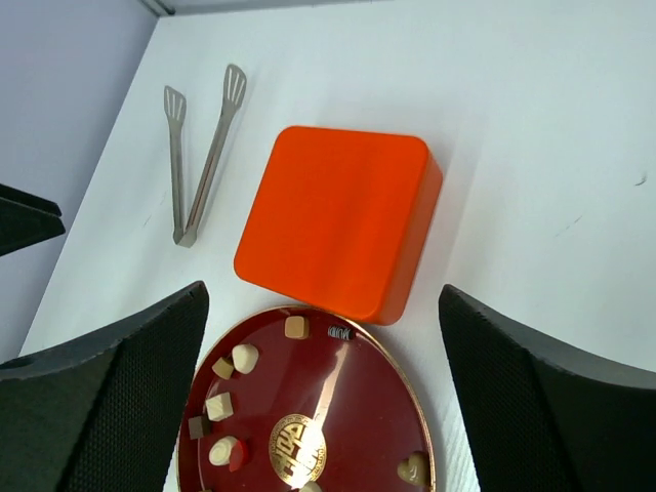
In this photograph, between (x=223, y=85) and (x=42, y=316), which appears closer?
(x=223, y=85)

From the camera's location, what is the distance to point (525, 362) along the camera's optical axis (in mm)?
84

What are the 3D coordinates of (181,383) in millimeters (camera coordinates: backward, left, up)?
(-123, 45, -43)

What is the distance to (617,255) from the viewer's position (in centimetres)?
33.6

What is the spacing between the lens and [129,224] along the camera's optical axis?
2.130 feet

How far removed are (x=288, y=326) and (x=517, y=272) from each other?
0.243m

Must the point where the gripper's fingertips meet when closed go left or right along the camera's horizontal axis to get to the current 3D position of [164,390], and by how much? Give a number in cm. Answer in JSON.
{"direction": "left", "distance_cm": 4.3}

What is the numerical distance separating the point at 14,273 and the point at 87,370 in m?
0.798

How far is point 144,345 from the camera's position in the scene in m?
0.097

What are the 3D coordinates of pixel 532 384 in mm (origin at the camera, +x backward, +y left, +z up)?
(-81, -41, -28)

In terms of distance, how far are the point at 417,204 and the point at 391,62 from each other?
22.3 cm

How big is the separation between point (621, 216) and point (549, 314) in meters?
0.103

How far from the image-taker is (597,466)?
6.5cm

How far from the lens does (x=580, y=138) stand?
1.221 ft

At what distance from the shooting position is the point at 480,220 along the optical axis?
39.5 cm

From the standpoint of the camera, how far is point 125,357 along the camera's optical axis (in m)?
0.088

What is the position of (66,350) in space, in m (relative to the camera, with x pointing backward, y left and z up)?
(-0.085, 0.057, -0.022)

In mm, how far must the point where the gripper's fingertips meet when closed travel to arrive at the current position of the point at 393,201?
240

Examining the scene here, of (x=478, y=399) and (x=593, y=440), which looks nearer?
(x=593, y=440)

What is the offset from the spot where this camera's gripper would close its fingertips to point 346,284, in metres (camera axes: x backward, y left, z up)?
(-0.225, -0.019, -0.018)

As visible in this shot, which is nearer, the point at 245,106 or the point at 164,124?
the point at 245,106

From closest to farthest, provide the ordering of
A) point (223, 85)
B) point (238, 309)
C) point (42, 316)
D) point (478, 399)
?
1. point (478, 399)
2. point (238, 309)
3. point (223, 85)
4. point (42, 316)

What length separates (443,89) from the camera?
0.450 m

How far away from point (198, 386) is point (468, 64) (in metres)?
0.488

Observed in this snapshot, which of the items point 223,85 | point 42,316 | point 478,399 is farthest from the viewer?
point 42,316

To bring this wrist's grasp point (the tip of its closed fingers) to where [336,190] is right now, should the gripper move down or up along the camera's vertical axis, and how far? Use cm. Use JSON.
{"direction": "up", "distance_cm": 7.4}

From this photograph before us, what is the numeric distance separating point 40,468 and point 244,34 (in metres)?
0.686
